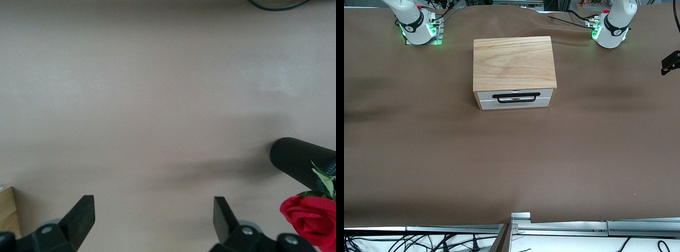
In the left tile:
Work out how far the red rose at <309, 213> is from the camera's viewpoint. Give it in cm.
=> about 22.7cm
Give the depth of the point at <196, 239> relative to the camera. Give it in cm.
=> about 61.2cm
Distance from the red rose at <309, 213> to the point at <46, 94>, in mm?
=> about 626mm
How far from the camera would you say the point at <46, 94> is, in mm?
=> about 557mm
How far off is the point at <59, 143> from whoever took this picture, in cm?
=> about 57.5cm
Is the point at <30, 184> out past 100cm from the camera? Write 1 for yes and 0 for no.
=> 0
